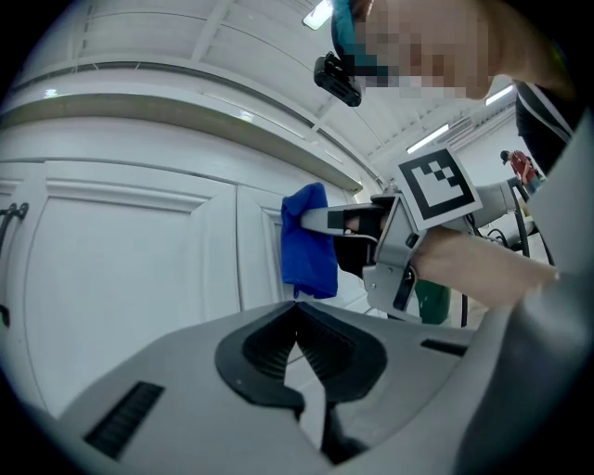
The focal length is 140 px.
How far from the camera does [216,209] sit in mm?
151

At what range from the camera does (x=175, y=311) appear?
96 mm

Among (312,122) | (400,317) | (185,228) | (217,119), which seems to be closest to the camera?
(400,317)

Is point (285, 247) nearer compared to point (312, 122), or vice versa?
point (285, 247)

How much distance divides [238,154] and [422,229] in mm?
253

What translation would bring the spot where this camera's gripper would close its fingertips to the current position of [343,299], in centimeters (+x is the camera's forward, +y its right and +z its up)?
(12.0, 7.8, -6.1)

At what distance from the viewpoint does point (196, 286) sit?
0.377ft

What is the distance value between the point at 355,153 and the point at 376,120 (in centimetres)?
77.8

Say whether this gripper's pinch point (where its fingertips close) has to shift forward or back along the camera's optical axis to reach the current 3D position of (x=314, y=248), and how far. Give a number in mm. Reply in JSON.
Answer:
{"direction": "forward", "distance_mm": 61}

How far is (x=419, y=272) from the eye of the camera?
106 millimetres

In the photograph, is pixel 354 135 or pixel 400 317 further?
pixel 354 135

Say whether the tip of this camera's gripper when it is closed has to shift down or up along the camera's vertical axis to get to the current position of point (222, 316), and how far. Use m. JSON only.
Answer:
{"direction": "down", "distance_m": 0.027}

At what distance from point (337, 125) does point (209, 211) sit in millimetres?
2882

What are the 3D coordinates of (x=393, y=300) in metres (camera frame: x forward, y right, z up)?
(0.108, 0.090, -0.060)

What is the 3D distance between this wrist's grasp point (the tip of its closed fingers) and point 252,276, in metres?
0.07

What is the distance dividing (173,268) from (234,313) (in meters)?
0.07

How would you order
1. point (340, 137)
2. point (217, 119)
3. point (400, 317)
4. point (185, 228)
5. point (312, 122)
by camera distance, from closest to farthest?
point (400, 317), point (185, 228), point (217, 119), point (312, 122), point (340, 137)

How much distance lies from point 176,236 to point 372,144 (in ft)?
11.76

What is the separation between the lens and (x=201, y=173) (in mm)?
153

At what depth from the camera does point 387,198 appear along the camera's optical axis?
0.337 feet

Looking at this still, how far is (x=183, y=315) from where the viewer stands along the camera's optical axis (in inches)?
3.87

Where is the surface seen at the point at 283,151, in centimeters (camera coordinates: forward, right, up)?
(24.7, -2.3, 16.2)

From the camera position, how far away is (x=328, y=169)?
1.016 feet

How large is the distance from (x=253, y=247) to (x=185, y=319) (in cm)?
10.6

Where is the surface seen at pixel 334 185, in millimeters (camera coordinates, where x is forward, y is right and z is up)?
(362, 106, 137)

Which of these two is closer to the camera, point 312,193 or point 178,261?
point 178,261

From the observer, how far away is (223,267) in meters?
0.14
